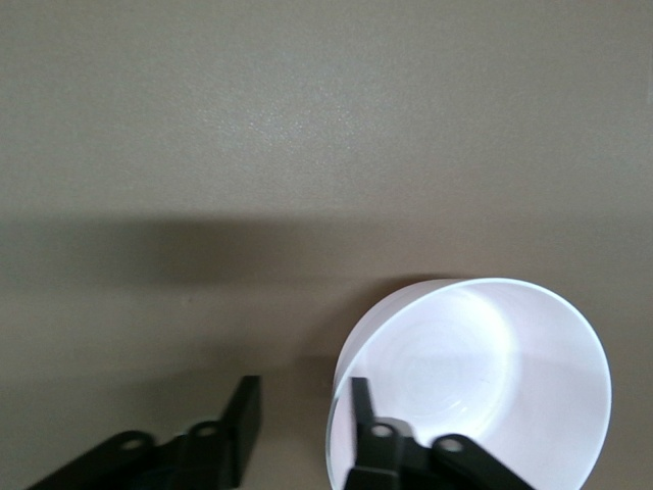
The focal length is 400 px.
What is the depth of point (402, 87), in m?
0.170
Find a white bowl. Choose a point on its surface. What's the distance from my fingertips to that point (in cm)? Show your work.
Where the fingertips would meet: at (304, 398), depth ≈ 16.4 cm
White bowl: at (493, 361), depth ≈ 19.6 cm
Forward = object depth − fingertip depth = 19.6 − 16.4 = 3.2 cm
Right of the fingertips ≈ 9.2 cm
Down from the fingertips ≈ -0.6 cm
Distance = √(forward² + right² + down²) = √(3.2² + 9.2² + (-0.6)²) = 9.8 cm
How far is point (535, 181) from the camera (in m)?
0.188
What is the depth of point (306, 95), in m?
0.164
